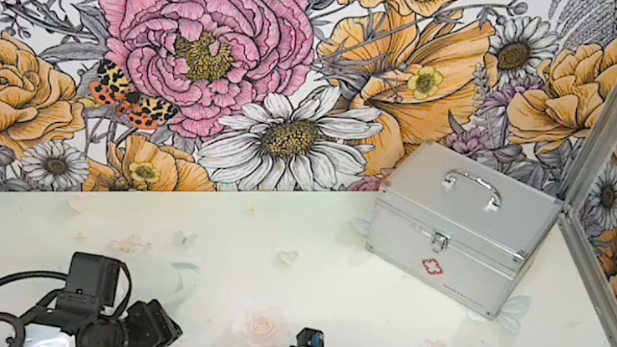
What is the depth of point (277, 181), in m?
1.262
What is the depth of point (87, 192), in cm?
127.1
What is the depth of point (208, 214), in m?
1.227
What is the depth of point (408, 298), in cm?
110.9
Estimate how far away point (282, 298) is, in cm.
111.0
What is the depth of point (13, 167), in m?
1.226
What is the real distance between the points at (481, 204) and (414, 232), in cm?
11.3
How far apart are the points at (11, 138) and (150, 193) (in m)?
0.278
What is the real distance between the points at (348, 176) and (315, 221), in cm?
12.0
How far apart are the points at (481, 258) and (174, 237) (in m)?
0.536
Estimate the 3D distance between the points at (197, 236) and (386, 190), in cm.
35.5
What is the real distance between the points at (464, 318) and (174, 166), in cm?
59.8
